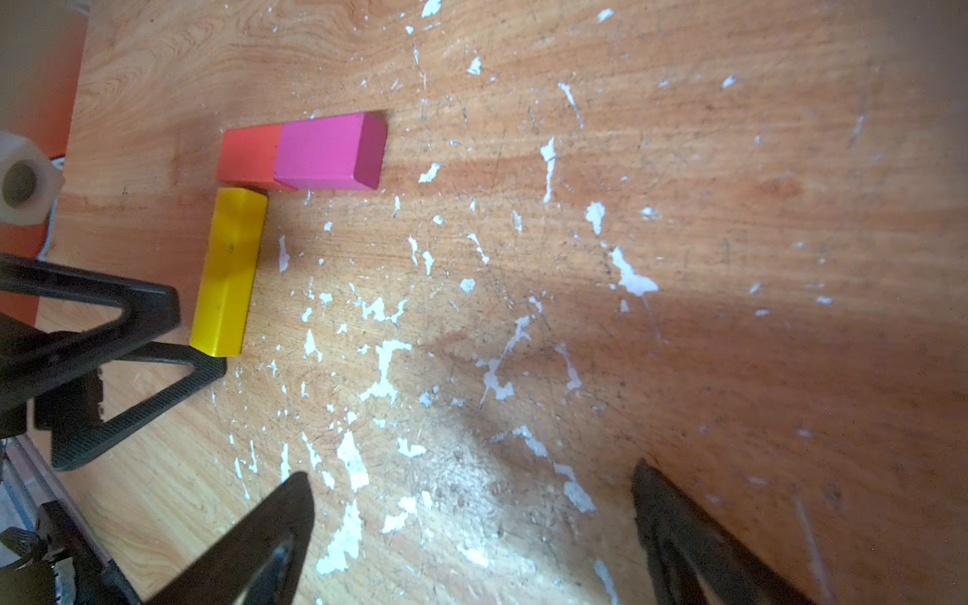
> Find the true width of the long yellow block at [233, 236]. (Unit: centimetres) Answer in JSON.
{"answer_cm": 2.9}
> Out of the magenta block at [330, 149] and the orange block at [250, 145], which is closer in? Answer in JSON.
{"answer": "magenta block"}
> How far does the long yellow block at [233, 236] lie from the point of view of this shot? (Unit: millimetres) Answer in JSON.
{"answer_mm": 195}
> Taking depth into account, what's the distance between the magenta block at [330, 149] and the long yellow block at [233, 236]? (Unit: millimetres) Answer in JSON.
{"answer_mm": 86}
